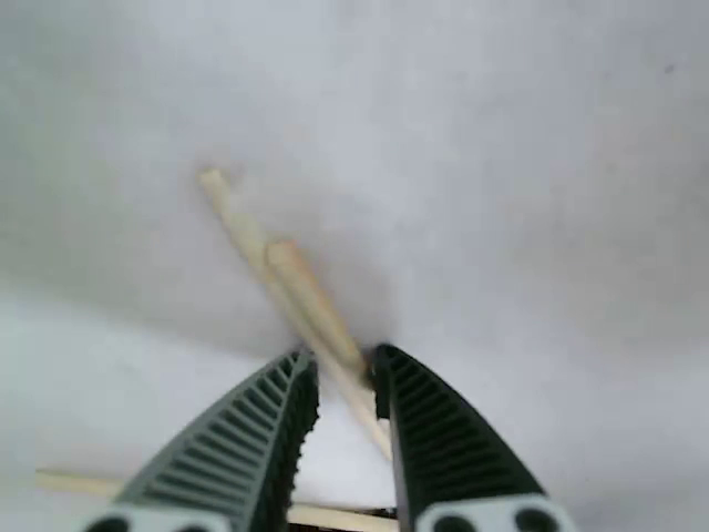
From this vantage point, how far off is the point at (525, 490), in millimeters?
83mm

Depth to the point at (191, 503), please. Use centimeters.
8.4cm

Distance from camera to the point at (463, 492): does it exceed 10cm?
no

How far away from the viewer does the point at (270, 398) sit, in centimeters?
10.9cm

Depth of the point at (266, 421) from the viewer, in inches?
4.0in

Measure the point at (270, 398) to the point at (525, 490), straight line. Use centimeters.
5.3cm

